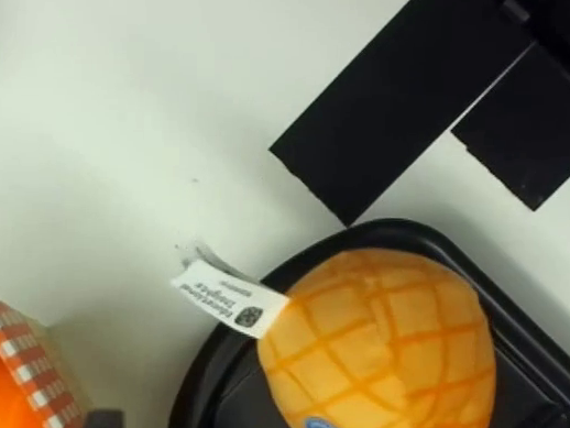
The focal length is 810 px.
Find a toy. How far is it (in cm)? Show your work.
Location: (377, 341)
Edges: (285, 308), (489, 421)
Span in pixels = √((489 − 285)² + (421 − 308)²) = 233 px
Real span ≈ 8.3 cm
Distance = focal length × real span / span in pixels = 810 × 8.3 / 233 = 28.9 cm
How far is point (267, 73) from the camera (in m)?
0.355
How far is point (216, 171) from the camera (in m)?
0.365
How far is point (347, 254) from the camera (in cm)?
30.0
